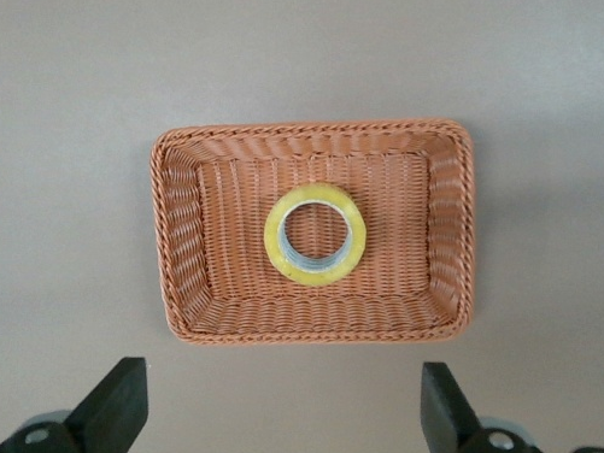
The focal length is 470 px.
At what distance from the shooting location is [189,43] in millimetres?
542

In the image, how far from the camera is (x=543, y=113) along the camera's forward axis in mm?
531

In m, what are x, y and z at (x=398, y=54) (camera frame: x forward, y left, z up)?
(0.530, -0.112, 0.198)

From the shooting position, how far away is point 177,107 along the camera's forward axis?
556 millimetres

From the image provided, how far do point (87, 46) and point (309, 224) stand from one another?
0.338m

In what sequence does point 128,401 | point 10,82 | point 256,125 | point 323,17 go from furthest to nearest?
1. point 10,82
2. point 323,17
3. point 256,125
4. point 128,401

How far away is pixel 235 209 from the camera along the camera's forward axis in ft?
1.865

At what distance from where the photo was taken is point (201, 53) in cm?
54.3

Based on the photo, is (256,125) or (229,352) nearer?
(256,125)

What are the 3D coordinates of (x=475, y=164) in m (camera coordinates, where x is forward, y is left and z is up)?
(0.546, -0.206, 0.074)

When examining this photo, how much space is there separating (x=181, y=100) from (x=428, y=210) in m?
0.322

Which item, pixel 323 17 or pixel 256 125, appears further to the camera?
pixel 323 17

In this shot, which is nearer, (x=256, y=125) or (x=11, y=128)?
(x=256, y=125)

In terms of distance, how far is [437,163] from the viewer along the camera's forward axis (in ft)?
1.731

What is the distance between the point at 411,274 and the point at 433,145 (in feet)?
0.521

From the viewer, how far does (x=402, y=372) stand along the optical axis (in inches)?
23.55

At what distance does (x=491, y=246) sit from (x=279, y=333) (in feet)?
0.903

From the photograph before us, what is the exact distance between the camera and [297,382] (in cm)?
60.9

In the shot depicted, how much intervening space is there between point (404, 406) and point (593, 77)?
1.513 feet

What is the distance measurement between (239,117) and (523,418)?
52.4 centimetres

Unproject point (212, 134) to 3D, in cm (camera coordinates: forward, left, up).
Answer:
(50.1, 9.5, 9.9)

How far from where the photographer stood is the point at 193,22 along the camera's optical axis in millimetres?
537

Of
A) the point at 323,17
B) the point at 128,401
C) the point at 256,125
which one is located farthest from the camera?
the point at 323,17
